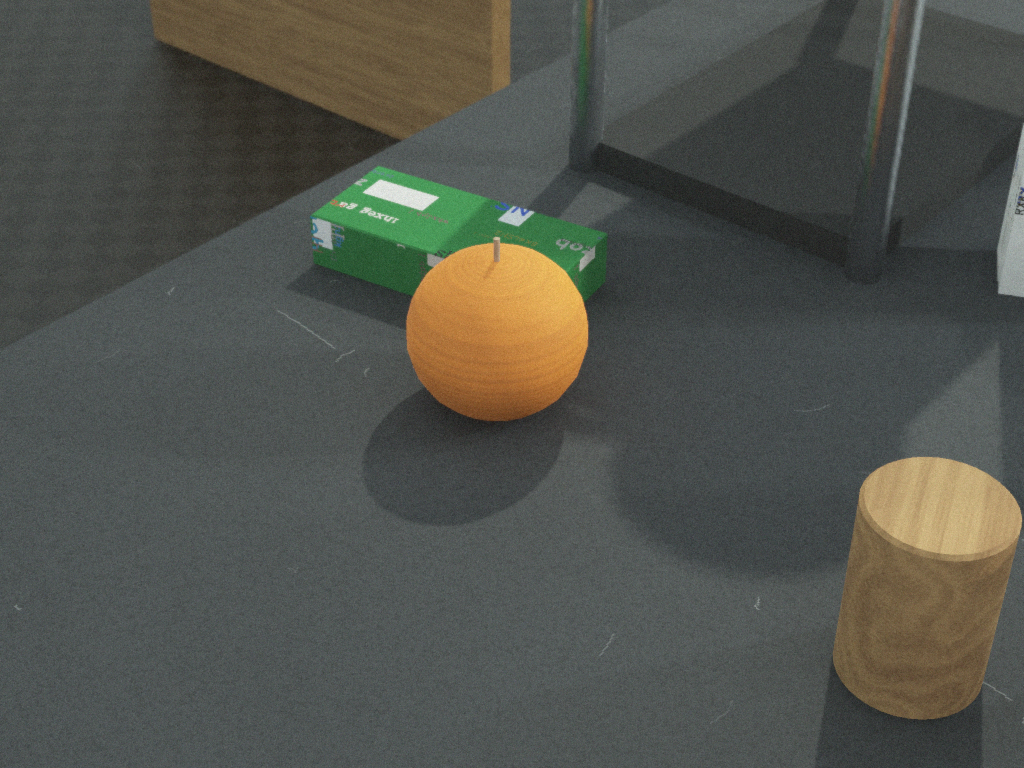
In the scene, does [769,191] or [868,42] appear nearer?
[769,191]

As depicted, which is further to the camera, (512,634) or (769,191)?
(769,191)

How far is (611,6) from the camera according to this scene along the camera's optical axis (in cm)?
293.8

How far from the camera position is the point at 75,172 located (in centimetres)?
243.0

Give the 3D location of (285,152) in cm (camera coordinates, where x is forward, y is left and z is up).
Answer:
(248.3, 34.7, 35.5)

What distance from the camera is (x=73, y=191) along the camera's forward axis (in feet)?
7.818

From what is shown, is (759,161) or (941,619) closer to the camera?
(941,619)

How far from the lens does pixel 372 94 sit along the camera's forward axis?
2503 millimetres

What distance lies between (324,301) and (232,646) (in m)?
0.221

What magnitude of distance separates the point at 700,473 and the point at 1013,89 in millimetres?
372

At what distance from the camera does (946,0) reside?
1030 millimetres

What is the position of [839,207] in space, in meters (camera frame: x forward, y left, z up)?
(0.784, -0.159, 0.085)

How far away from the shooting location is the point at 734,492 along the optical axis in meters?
0.636

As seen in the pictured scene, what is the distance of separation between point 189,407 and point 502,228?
0.168 metres

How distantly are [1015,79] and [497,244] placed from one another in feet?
1.322

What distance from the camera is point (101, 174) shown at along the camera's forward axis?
242.5 cm

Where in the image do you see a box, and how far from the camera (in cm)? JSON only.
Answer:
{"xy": [435, 224], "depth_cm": 74.8}

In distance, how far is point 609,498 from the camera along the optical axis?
633mm
